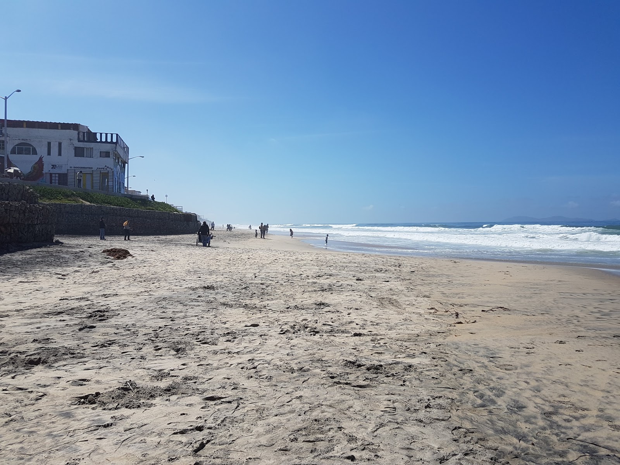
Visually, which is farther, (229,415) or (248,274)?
(248,274)

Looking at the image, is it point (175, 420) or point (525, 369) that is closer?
point (175, 420)

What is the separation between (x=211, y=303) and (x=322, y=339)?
10.2ft

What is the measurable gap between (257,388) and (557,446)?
9.11ft

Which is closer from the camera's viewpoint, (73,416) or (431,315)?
(73,416)

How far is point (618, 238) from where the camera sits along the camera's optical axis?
111 feet

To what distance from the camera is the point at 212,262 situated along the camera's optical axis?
15258 millimetres

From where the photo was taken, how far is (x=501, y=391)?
4.14 m

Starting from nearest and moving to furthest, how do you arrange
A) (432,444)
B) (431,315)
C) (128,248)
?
1. (432,444)
2. (431,315)
3. (128,248)

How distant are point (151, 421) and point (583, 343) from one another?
20.8ft

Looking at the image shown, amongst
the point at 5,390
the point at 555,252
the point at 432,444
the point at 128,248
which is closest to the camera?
the point at 432,444

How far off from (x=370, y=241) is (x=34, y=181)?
3925 centimetres

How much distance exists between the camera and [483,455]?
2.96 metres

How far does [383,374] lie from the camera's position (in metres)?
4.44

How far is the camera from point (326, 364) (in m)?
4.72

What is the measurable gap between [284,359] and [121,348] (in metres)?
2.24

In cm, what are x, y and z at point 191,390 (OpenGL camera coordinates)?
(-122, -163, -385)

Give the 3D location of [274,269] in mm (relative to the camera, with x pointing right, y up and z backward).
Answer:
(-1316, -1345, -13758)

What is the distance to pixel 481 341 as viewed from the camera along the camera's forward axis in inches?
232

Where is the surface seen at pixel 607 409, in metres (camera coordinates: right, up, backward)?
(3.02, -1.80, -3.80)

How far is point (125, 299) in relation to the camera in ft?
26.2

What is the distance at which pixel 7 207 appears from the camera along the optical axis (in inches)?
613

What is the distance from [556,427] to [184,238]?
3130 cm
